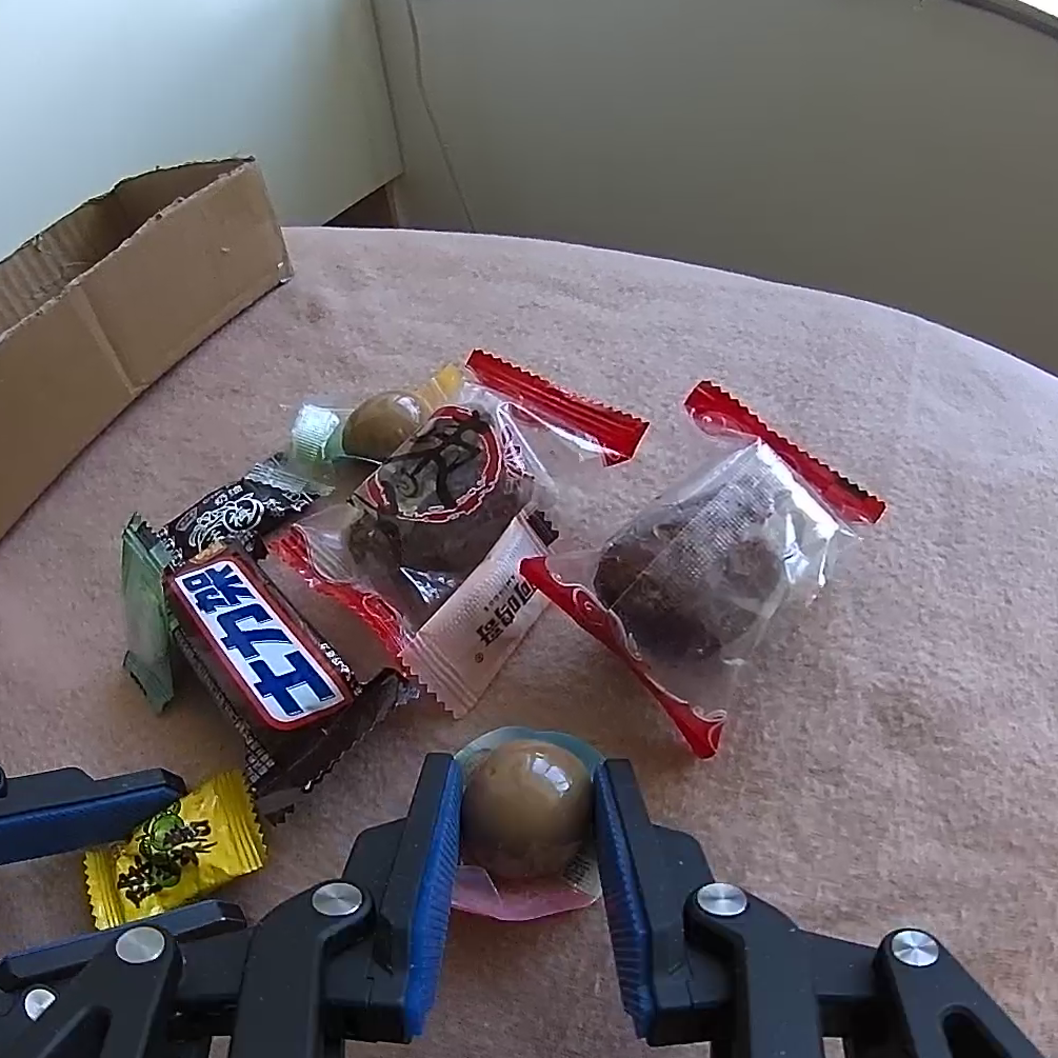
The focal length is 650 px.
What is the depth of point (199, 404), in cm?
21.7
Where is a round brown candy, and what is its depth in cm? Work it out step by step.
Pixel: (529, 791)
Edges: (526, 739), (526, 877)
Apparent span = 877 - 739 = 138 px
Real span ~ 2.6 cm
Depth = focal length * real span / apparent span = 650 * 2.6 / 138 = 12.2 cm
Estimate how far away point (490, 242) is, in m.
0.262
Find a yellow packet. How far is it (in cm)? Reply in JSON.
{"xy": [201, 842], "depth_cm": 12.0}
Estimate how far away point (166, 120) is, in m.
0.369
